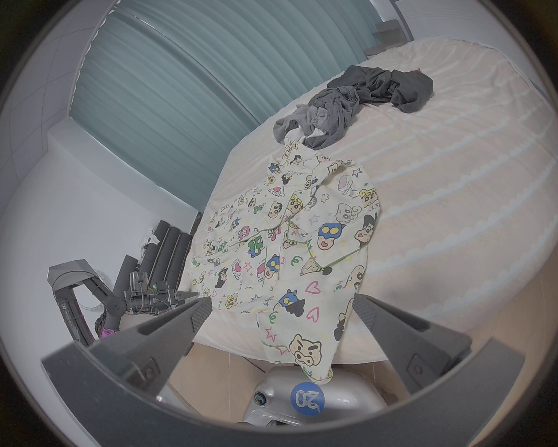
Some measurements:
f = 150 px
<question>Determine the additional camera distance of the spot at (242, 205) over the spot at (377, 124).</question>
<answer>I'd say 23.9 cm.</answer>
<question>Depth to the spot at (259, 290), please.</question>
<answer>Close to 28.9 cm.</answer>
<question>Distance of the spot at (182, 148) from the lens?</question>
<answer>Around 151.6 cm.</answer>
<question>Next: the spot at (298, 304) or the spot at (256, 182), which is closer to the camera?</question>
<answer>Looks like the spot at (298, 304).</answer>
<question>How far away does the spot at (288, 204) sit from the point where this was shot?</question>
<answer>Estimated at 36.1 cm.</answer>
